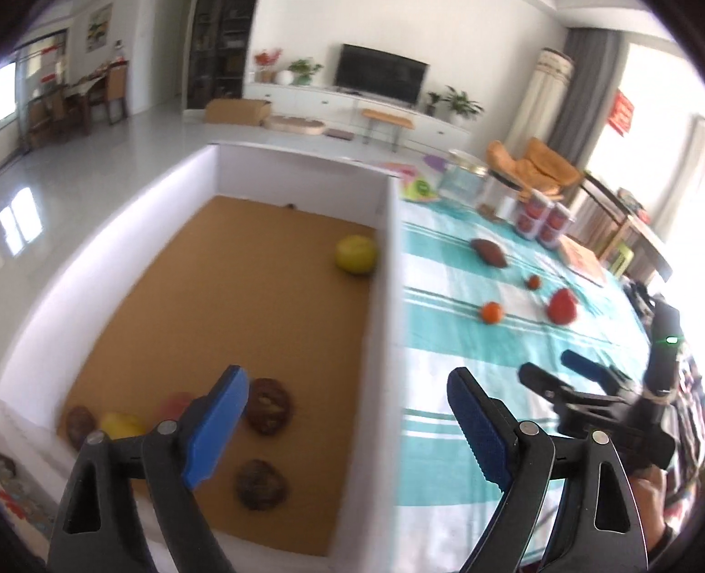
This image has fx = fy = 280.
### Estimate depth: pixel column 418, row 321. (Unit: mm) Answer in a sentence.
That's 341 mm.

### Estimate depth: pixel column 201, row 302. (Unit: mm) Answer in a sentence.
That's 278 mm.

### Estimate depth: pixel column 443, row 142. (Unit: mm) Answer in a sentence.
That's 2477 mm.

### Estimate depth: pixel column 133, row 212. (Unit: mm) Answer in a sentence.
That's 236 mm.

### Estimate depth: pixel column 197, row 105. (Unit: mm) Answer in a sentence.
That's 2323 mm.

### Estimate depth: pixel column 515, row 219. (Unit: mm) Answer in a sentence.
That's 629 mm.

